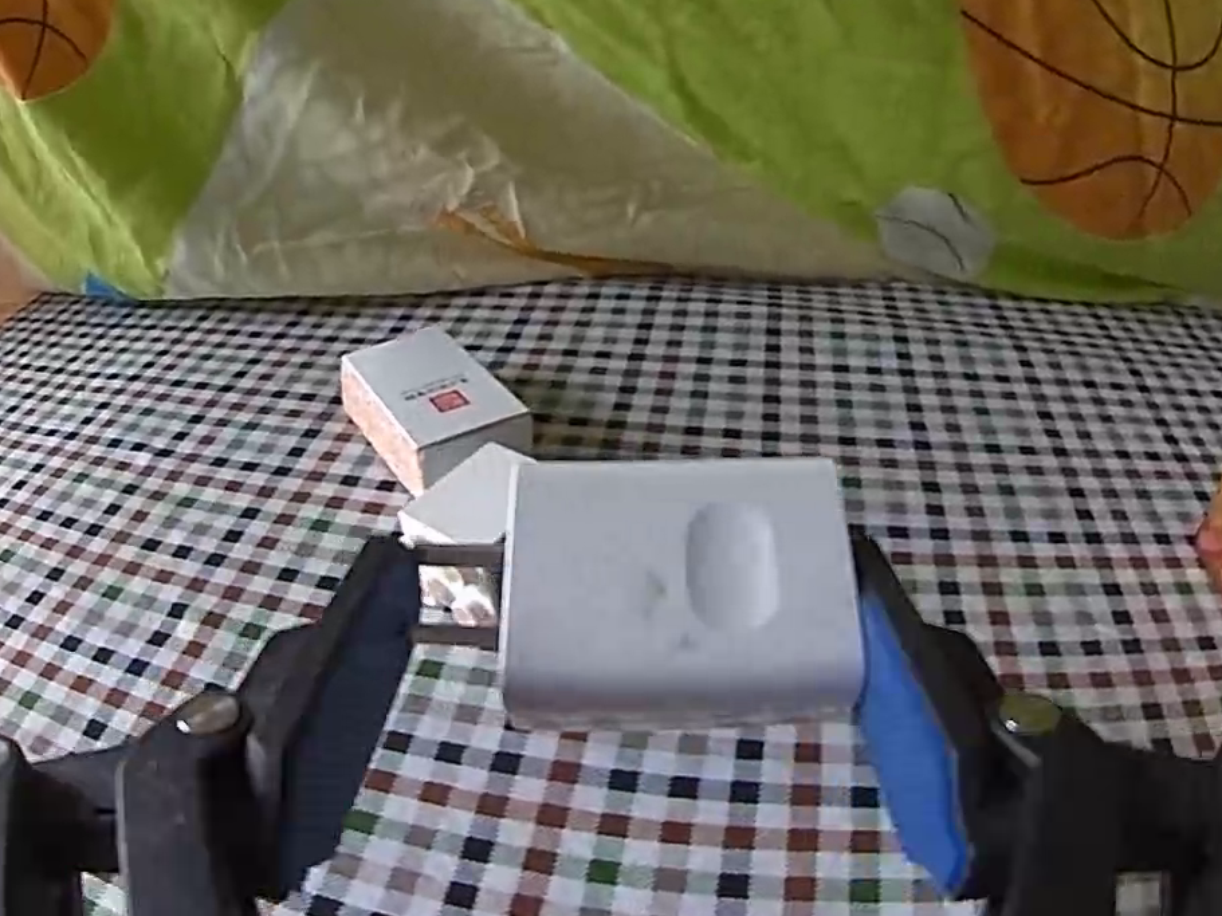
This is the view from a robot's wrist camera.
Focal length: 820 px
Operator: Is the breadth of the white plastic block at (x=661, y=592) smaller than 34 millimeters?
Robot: no
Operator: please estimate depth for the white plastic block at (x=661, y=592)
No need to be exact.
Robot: about 102 millimeters
